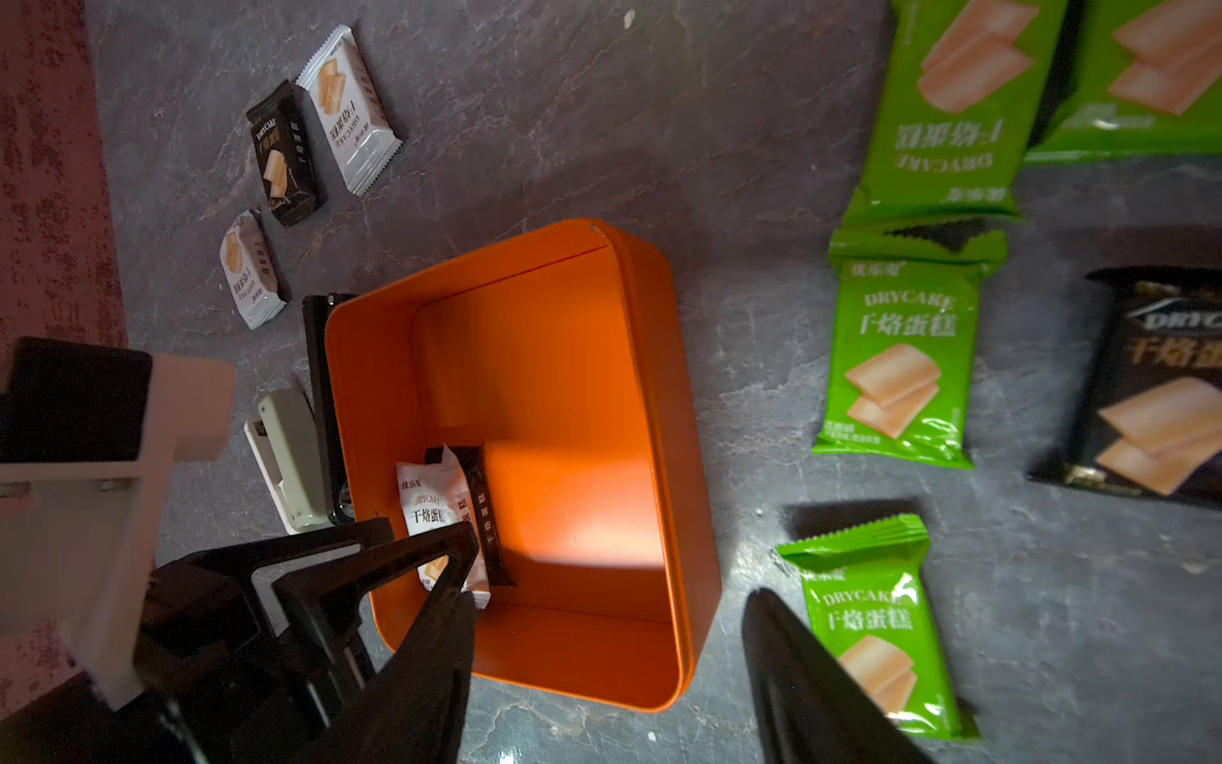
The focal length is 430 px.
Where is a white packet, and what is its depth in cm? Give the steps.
Pixel: (337, 81)
Edges: (320, 48), (377, 176)
Size in the image = √((377 - 320)² + (176 - 48)²) = 140 px
Physical size ≈ 8.8 cm
Depth = focal length · physical size / size in the image = 430 · 8.8 / 140 = 27.0 cm
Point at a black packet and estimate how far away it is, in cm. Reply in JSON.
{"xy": [277, 125], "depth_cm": 31.2}
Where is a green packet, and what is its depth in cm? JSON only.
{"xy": [974, 51], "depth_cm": 14.0}
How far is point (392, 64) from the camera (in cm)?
27.8
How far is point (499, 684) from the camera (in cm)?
28.4
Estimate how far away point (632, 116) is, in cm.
20.9
